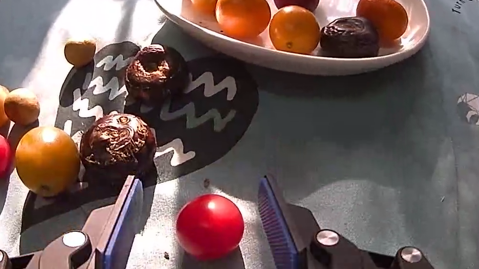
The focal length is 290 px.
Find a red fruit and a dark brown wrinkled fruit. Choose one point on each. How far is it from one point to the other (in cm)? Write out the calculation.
Red fruit: at (210, 224), depth ≈ 11.2 cm
Dark brown wrinkled fruit: at (117, 147), depth ≈ 14.8 cm
Gap in the image plane ≈ 5.4 cm
Depth gap = 14.8 - 11.2 = 3.6 cm
Distance = √(gap in the image plane² + depth gap²) = √(5.4² + 3.6²) = 6.5 cm
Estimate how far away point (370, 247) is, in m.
0.112
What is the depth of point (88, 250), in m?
0.074
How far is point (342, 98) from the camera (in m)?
0.178
